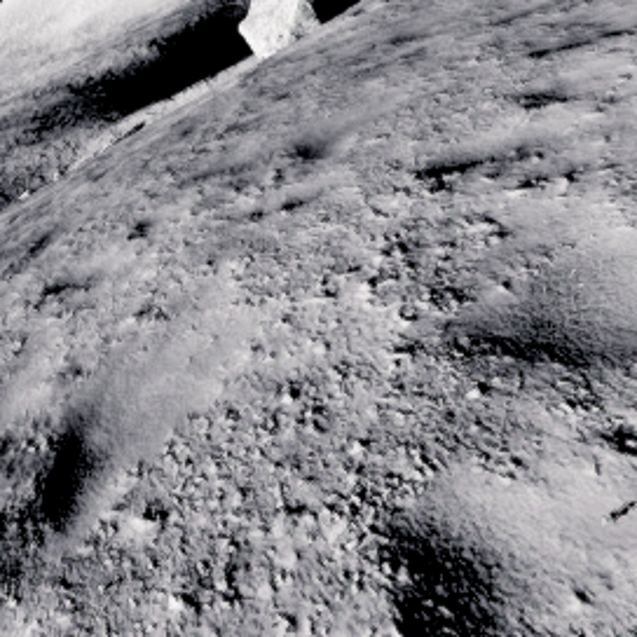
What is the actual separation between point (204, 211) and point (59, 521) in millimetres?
3834

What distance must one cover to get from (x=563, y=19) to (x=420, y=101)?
1725mm

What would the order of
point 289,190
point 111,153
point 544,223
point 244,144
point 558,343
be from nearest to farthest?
1. point 558,343
2. point 544,223
3. point 289,190
4. point 244,144
5. point 111,153

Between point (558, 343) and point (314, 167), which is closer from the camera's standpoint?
point (558, 343)

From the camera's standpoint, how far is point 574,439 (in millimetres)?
2789

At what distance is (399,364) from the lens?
3.60 metres

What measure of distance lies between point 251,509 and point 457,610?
1.03 meters

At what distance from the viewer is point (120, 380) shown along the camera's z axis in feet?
15.8

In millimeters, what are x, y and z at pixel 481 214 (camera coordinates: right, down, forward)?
(918, -633, 4429)

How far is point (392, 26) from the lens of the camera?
11.9 meters

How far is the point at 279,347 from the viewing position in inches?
167

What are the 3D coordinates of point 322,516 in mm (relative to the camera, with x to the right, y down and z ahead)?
(-10, 692, 3025)

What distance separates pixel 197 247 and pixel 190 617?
12.5 feet

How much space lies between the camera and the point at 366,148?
6.44m

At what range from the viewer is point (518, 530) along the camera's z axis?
2.59m

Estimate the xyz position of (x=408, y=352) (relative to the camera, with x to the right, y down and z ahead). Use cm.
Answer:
(39, 12, 365)

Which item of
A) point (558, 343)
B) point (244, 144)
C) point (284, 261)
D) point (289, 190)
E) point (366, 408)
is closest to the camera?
point (558, 343)

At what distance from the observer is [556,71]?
5940 millimetres

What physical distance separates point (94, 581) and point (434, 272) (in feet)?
7.19

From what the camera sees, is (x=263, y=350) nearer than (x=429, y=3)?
Yes

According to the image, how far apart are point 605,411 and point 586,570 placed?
632 millimetres

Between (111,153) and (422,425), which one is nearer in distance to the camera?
(422,425)

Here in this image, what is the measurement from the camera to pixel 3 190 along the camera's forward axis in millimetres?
71817
